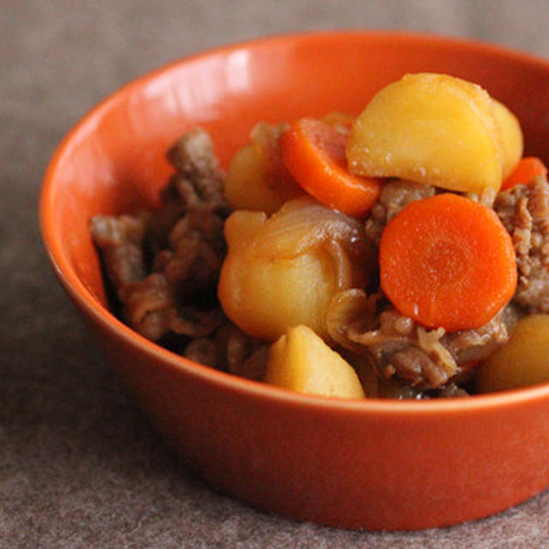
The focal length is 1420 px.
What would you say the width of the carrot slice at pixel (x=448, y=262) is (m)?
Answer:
0.033 m.
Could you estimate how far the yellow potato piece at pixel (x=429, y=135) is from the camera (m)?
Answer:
0.363 m.
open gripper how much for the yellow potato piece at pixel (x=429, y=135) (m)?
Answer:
0.038 m.
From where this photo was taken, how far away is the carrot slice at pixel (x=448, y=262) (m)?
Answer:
0.354 m.
